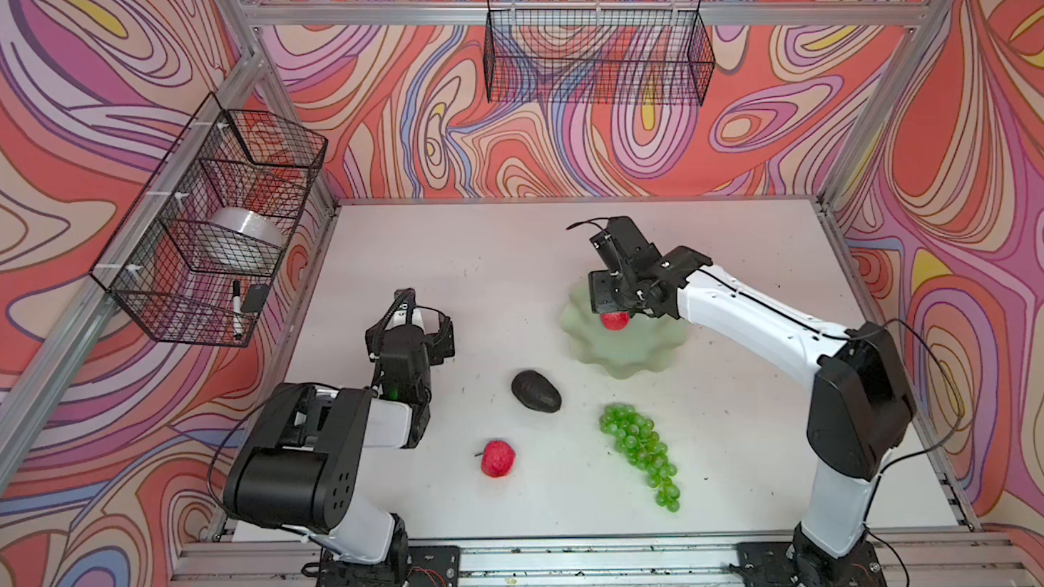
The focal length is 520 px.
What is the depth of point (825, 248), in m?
1.167
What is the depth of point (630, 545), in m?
0.790
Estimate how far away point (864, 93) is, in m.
1.077
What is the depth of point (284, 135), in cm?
86.0
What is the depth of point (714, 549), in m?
0.786
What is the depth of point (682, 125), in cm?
114.0
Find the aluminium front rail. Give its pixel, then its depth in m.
(205, 572), 0.757 m
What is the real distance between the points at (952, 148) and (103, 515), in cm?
134.6
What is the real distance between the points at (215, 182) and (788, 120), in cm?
108.4
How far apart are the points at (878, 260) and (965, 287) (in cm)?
24.8
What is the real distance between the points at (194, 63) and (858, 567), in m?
1.251
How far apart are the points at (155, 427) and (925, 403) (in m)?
1.264
